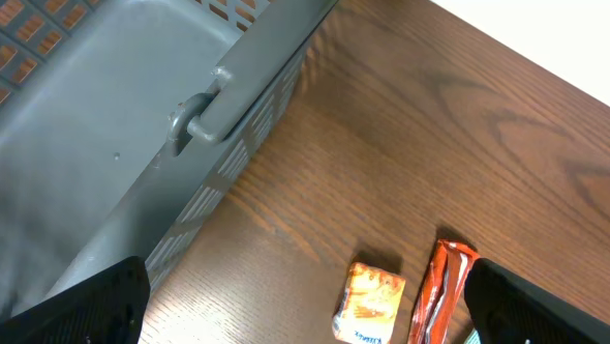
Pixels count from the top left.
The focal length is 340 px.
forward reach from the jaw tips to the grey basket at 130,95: 25.6 cm
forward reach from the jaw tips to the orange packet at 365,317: 15.1 cm
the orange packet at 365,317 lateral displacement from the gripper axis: Right: 5.9 cm
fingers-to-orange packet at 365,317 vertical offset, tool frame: Down: 20.7 cm
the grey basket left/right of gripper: Left
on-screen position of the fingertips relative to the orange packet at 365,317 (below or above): Above
